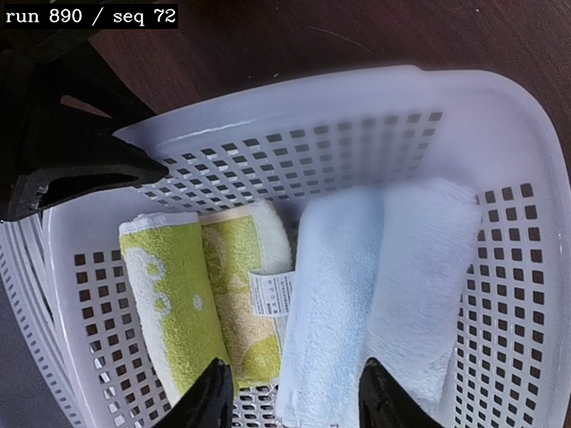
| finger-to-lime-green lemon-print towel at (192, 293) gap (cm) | 10 |
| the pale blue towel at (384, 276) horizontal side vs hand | right |
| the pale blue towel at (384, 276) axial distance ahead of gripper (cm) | 6 |
